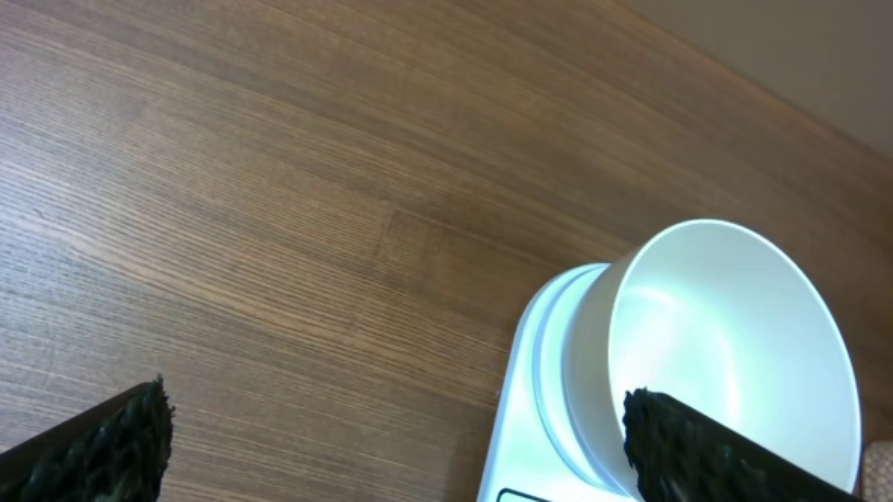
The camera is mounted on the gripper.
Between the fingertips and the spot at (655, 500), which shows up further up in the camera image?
The fingertips
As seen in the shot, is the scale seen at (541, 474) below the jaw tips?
Yes
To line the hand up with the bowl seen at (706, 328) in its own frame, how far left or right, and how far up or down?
Right 19.7 cm and down 12.2 cm
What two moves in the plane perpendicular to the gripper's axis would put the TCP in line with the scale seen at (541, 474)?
Right 7.7 cm and down 17.5 cm
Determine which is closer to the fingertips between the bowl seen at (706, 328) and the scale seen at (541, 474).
The scale
